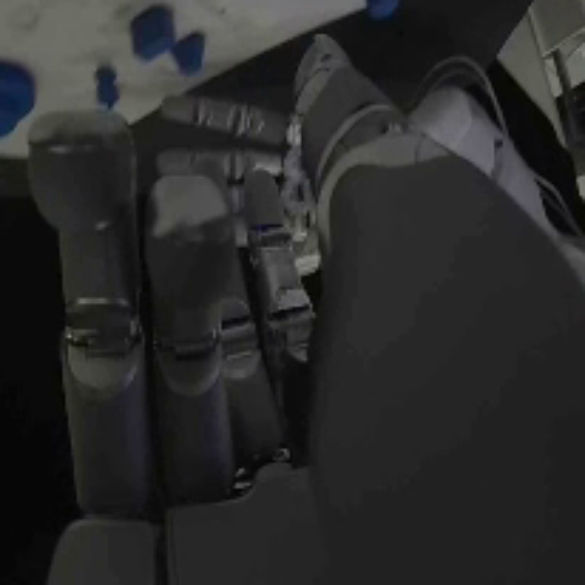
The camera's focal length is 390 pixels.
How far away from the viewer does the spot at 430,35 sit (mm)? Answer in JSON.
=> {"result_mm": 334}
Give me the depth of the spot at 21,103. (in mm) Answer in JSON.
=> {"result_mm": 187}
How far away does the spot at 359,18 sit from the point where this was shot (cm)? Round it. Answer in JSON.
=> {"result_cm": 26}
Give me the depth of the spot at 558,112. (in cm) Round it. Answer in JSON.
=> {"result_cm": 133}
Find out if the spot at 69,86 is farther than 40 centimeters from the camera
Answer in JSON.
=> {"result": false}
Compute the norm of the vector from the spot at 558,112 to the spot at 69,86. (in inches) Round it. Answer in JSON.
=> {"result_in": 71}
